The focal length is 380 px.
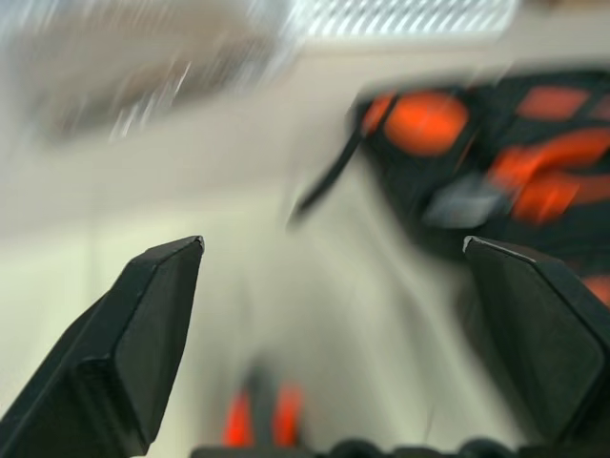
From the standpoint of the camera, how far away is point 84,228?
221 millimetres

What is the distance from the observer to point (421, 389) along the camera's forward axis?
0.507ft

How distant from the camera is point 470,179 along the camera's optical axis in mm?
212

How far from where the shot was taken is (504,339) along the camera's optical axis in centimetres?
8.4

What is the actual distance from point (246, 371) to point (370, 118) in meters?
0.169

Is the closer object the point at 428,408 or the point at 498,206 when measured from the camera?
the point at 428,408

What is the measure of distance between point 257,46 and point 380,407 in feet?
0.991

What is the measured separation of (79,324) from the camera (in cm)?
6.4

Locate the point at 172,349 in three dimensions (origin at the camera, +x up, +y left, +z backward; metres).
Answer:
(-0.025, 0.028, -0.080)

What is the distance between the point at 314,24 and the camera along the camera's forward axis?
340 mm

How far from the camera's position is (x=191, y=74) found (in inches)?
11.58

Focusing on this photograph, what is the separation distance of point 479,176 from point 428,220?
0.052m

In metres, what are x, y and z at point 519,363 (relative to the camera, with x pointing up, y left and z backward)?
(-0.028, -0.045, -0.079)

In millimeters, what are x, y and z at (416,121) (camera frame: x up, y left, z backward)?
(70, -71, -239)

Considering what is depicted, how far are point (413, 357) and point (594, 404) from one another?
105 millimetres

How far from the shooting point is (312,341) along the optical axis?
0.171 metres

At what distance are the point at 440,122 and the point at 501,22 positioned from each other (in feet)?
0.683

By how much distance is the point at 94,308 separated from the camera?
0.221 feet

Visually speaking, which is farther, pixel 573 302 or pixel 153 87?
pixel 153 87

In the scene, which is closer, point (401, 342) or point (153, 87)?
point (401, 342)

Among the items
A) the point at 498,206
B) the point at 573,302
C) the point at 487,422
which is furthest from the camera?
the point at 498,206

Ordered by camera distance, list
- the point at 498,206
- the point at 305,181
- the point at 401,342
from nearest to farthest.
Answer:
the point at 401,342 → the point at 498,206 → the point at 305,181
